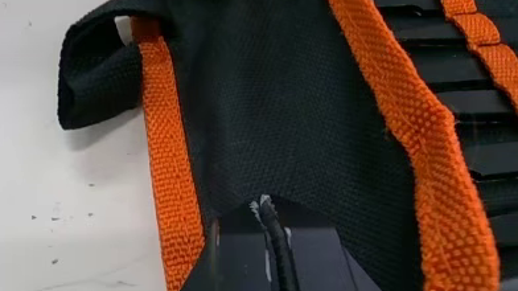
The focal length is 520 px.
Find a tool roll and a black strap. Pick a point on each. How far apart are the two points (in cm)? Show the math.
Tool roll: pixel (386, 48), depth: about 11.7 cm
Black strap: pixel (98, 68), depth: about 12.5 cm
Difference in the image plane: about 6.7 cm
Depth difference = 12.5 - 11.7 = 0.8 cm
Straight-line distance = sqrt(difference in the image plane^2 + depth difference^2) = sqrt(6.7^2 + 0.8^2) = 6.7 cm
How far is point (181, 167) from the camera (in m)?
0.12
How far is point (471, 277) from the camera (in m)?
0.08
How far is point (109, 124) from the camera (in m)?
0.13
